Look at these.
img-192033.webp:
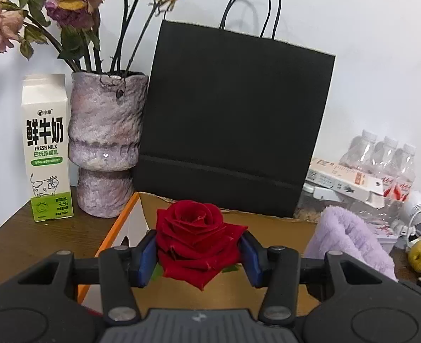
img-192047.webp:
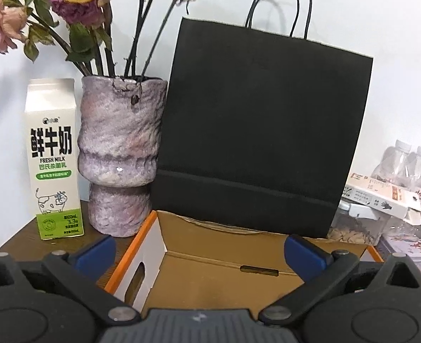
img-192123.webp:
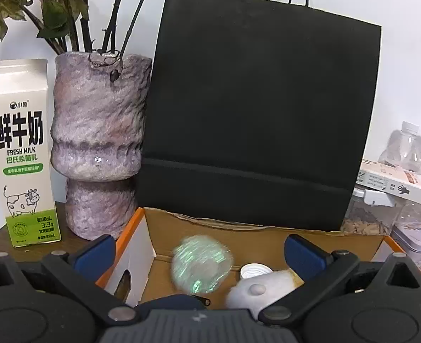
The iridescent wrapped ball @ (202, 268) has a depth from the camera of 262mm.
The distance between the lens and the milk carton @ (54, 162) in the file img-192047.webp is 308mm.
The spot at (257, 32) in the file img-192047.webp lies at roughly 285mm from the camera.
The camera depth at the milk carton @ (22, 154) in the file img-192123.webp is 244mm.
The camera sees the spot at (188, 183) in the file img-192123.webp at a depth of 291mm.
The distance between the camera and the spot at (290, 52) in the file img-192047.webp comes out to 284mm.
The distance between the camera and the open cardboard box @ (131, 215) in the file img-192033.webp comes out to 344mm.
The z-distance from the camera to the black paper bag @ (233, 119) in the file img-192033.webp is 359mm.
